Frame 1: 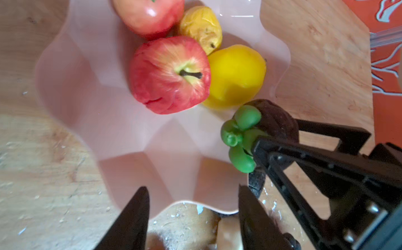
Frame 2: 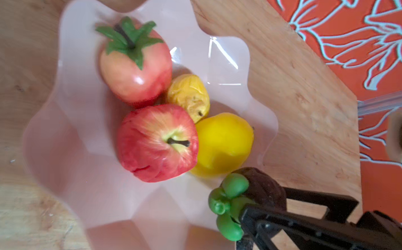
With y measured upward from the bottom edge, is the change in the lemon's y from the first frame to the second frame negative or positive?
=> negative
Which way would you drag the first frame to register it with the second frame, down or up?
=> down
